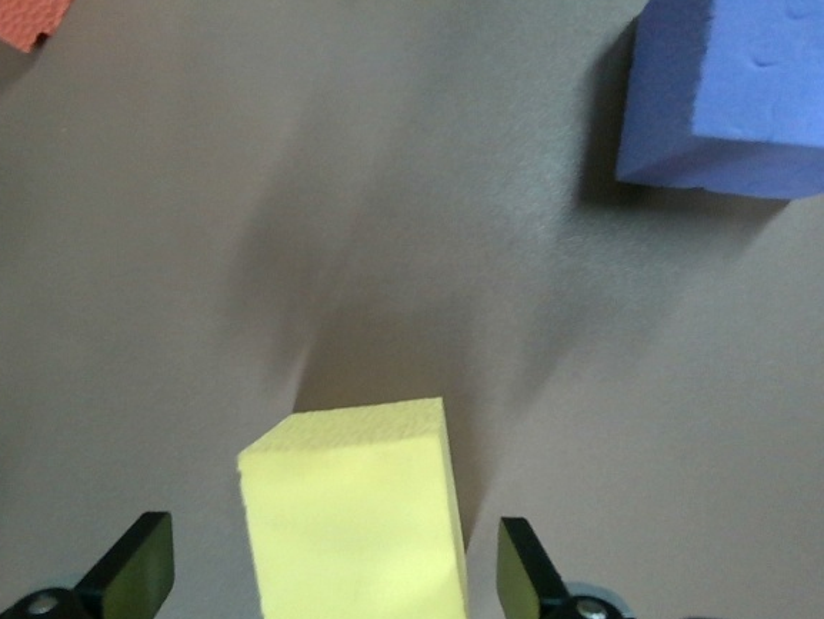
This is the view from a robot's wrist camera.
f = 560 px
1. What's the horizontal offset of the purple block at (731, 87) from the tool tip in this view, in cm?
It's 10.0 centimetres to the right.
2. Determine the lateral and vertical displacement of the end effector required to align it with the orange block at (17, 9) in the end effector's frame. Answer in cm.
The gripper should go 12.0 centimetres to the left and 17.8 centimetres up.
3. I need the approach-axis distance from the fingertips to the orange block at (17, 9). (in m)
Estimated 0.053 metres.
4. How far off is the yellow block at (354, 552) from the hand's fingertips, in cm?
Around 0.8 centimetres to the yellow block at (354, 552).
